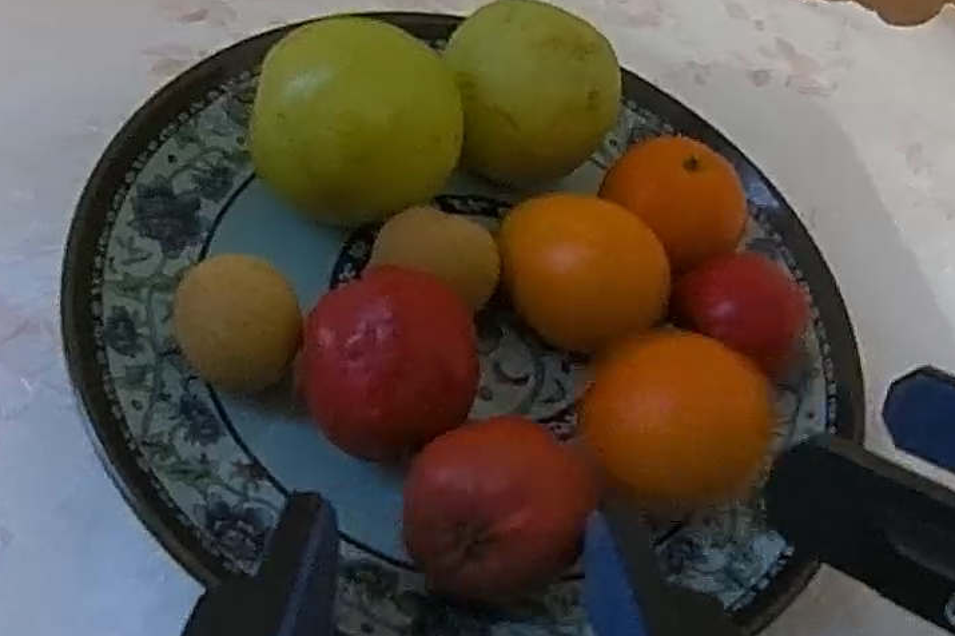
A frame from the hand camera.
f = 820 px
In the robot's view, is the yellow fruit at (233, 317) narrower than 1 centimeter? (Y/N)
N
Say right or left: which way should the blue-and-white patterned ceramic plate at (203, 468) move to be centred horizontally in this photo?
right
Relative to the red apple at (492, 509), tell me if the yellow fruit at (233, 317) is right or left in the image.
left
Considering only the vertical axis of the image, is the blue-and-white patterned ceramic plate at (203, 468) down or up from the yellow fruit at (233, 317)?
down
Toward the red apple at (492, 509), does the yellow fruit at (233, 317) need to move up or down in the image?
down
